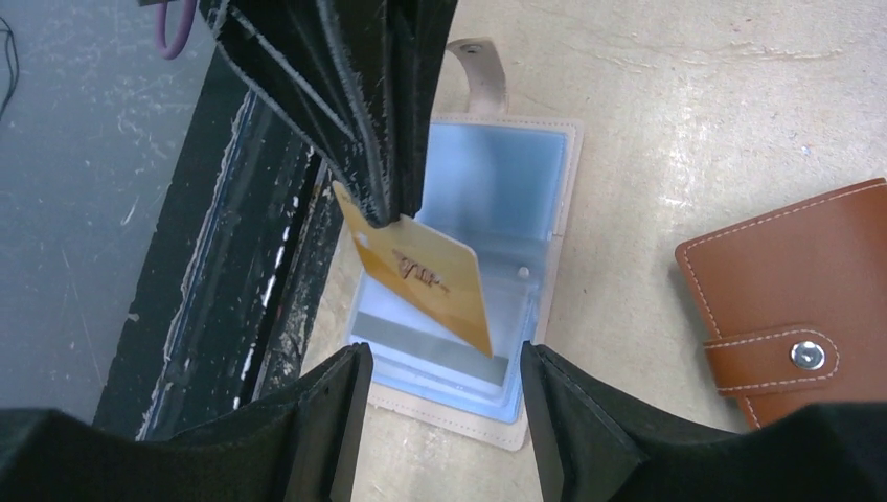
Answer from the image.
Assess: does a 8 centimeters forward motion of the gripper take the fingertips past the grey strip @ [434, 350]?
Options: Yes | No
Yes
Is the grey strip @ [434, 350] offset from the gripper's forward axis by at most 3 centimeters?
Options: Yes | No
No
